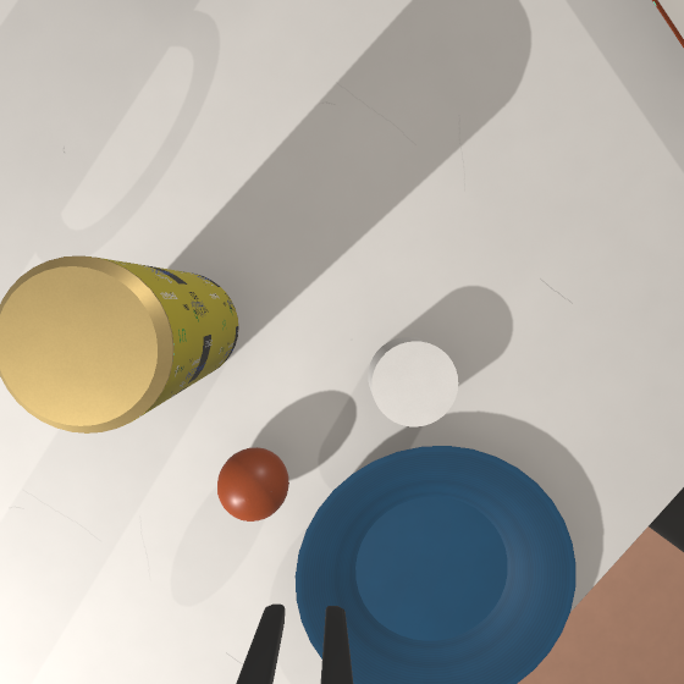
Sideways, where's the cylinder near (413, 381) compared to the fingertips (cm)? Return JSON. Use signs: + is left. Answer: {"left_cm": -4.9}
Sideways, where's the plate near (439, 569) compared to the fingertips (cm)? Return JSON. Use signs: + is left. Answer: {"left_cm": -7.2}
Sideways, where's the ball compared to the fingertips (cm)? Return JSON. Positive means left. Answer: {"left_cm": 4.2}
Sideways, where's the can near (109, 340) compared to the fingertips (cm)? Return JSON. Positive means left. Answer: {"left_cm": 7.4}
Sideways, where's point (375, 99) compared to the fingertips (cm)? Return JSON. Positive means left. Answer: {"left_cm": -2.8}
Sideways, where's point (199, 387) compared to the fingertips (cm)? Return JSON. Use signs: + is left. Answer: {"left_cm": 8.4}
